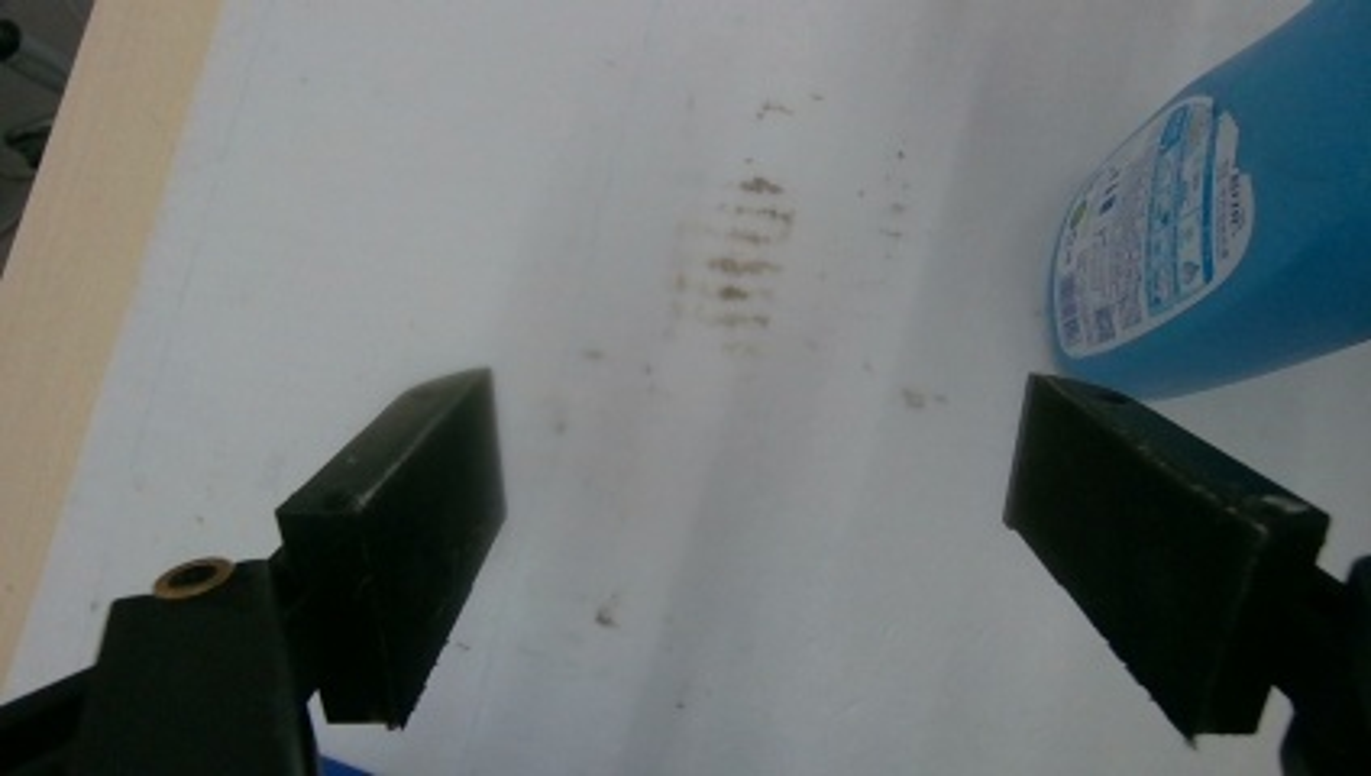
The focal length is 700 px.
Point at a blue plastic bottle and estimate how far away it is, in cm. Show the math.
Pixel: (1210, 260)
Edges: (1209, 72), (1209, 383)
Size in the image = 383 − 72 = 311 px
Physical size ≈ 8.2 cm
Distance = focal length × physical size ÷ size in the image = 700 × 8.2 ÷ 311 = 18.5 cm
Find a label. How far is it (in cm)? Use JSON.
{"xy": [1159, 218], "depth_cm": 19.1}
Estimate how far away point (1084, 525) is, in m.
0.086
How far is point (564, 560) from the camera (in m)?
0.273
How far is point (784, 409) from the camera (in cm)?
27.1
